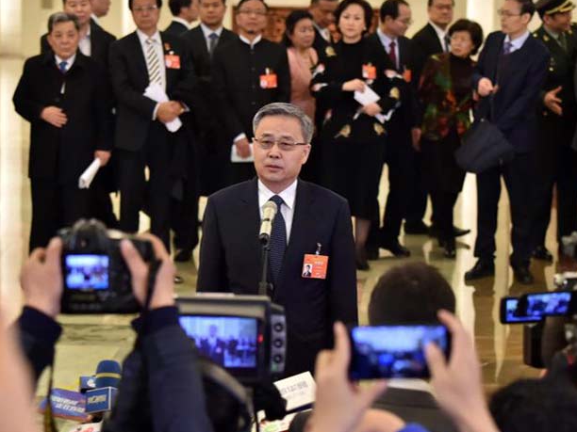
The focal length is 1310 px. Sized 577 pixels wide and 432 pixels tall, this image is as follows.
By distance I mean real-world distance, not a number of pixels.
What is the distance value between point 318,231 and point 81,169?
3.87 meters

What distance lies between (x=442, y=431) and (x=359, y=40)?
6194 mm

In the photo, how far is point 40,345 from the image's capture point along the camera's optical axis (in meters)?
2.35

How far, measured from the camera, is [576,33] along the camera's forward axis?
30.4ft

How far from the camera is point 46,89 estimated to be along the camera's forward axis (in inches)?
323

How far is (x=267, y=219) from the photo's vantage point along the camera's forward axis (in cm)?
402

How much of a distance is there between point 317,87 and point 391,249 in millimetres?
1453

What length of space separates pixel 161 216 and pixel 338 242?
397cm

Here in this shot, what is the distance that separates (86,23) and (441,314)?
7177mm

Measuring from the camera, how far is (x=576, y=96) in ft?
28.0

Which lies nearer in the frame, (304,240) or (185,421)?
(185,421)

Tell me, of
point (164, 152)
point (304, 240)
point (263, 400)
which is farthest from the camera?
point (164, 152)

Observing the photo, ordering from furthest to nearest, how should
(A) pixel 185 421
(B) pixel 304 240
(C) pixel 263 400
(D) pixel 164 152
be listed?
1. (D) pixel 164 152
2. (B) pixel 304 240
3. (C) pixel 263 400
4. (A) pixel 185 421

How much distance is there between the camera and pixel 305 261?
462 cm

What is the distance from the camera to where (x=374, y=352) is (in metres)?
2.20

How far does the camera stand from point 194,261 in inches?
362

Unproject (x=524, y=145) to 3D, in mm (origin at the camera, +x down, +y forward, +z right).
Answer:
(-456, 8471, 1523)

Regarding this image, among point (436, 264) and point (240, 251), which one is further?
point (436, 264)

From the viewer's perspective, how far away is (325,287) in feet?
15.4

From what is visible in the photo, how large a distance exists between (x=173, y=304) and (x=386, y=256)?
7.07 metres

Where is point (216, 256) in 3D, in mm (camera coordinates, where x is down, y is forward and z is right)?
(146, 4698, -260)

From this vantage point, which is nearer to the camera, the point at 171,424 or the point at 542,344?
the point at 171,424

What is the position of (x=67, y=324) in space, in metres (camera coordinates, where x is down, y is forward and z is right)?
(0.61, 7.31, -1.24)
